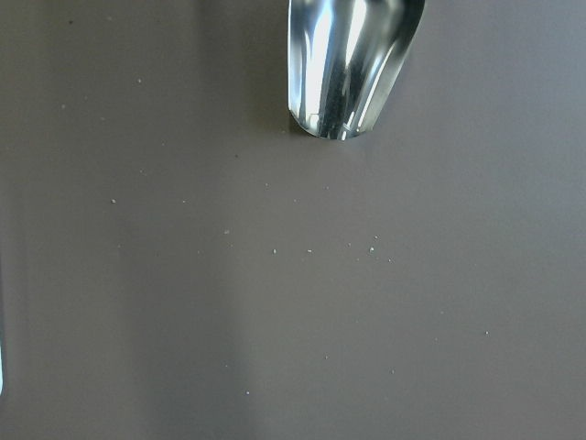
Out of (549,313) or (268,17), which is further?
(549,313)

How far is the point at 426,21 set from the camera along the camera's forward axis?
13.51 inches

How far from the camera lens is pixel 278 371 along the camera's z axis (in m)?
0.362

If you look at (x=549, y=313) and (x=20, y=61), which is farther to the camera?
(x=549, y=313)

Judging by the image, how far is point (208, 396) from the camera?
362mm

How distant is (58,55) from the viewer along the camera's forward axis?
1.112ft

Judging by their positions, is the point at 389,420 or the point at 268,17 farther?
the point at 389,420

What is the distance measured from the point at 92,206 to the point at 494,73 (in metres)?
0.348

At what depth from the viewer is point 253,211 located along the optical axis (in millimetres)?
352

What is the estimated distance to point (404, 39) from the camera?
313 millimetres

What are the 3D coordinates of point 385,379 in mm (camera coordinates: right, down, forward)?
(78, 139, 364)

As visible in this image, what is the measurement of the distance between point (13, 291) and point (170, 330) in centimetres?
13.4

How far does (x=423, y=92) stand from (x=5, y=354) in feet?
1.351

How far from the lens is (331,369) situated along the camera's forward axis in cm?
36.2

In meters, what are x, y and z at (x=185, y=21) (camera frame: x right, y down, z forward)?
(-0.087, -0.158, 0.339)

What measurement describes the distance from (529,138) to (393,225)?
13.4 centimetres

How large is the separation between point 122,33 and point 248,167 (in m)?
0.146

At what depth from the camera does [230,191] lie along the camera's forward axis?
350 millimetres

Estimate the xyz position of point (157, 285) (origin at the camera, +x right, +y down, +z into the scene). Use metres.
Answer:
(-0.114, 0.056, 0.354)

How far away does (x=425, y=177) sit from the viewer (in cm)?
35.2

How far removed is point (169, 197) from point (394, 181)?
186mm
